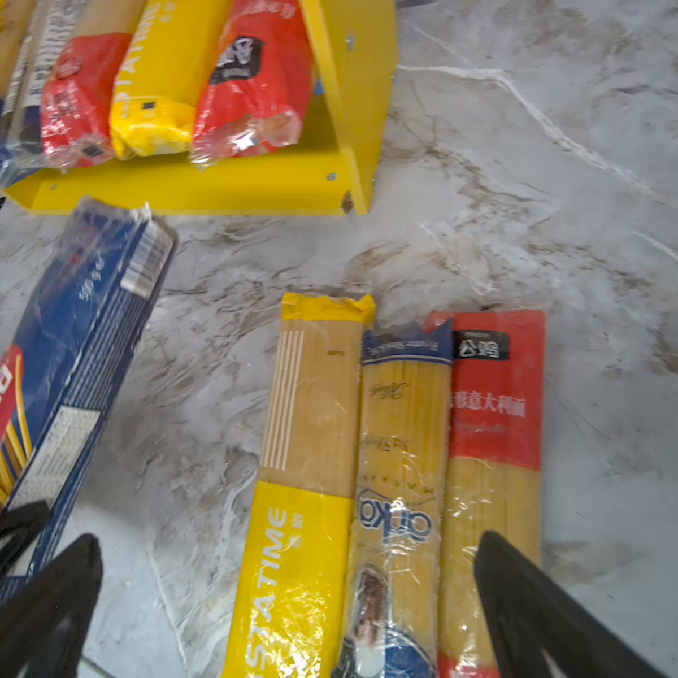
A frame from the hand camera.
(1) For pointing straight at the red-wrapped spaghetti pack located at (253, 102), is the needed shift up or down in the camera frame? Return JSON.
Solution: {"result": "up"}
(2) What lateral correction lines the TCP up with the yellow pack located at (163, 74), in m? Return JSON. Positive means right.
Solution: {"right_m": -0.084}
(3) From the wrist cam's point of view, where is the yellow-ended pasta pack located at (287, 611) relative to the gripper's aim, horizontally and vertically, in m? Return JSON. Positive means right and up.
Solution: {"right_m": 0.001, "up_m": -0.197}
(4) Would the hand remain short of the yellow-ended pasta pack located at (287, 611) following a 0.064m forward move along its axis? Return JSON.
Solution: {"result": true}
(5) how far away is the yellow pack located at (163, 74) from the camera in this shot
Report lengths in m. Return JSON.
Solution: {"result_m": 0.264}
